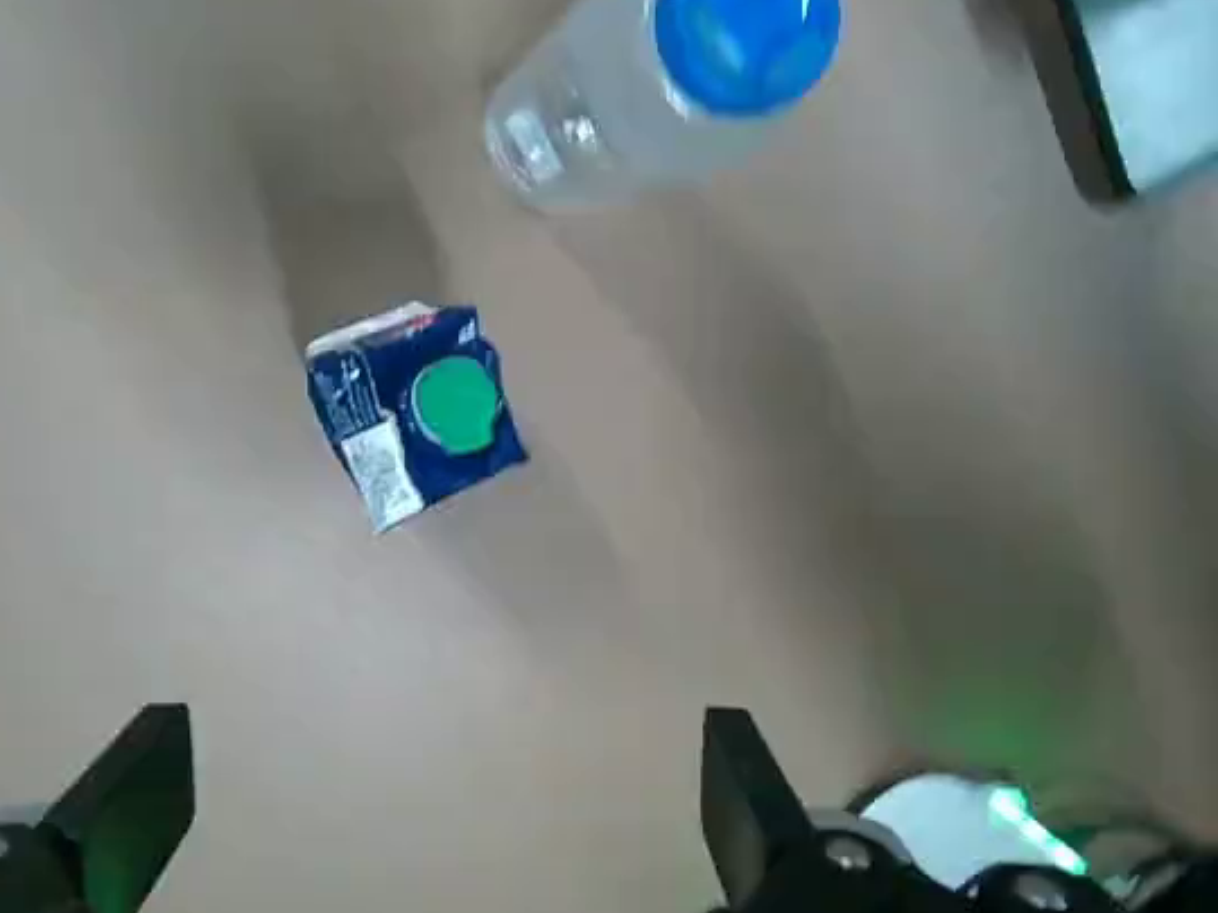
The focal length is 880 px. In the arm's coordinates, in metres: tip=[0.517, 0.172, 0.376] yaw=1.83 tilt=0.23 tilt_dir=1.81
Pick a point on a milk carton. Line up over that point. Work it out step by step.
Milk carton: pixel (414, 410)
Where the gripper would land: (376, 509)
Error right in the picture ≈ 0.017 m
Error up in the picture ≈ 0.036 m
Picture right, in the arm's axes = (cos(yaw), sin(yaw)) = (cos(1.83), sin(1.83)) = (-0.256, 0.967)
Picture up, in the arm's axes = (-sin(yaw), cos(yaw)) = (-0.967, -0.256)
Move = error right · picture right + error up · picture up = 0.017 · (-0.256, 0.967) + 0.036 · (-0.967, -0.256) = (-0.039, 0.007) m
New position = tip + move = (0.517, 0.172) + (-0.039, 0.007) = (0.478, 0.179) m
Distance to move = √((-0.039)² + 0.007²) = 0.040 m
Lined up to begin with (within 0.02 m)? 0.040 ≥ 0.02, so no
